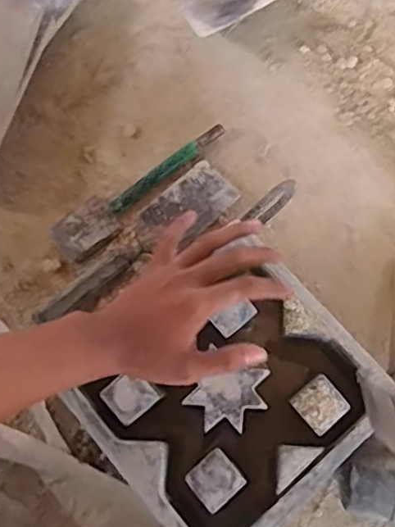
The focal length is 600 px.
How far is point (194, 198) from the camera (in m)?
0.714
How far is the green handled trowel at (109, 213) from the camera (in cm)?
72.4
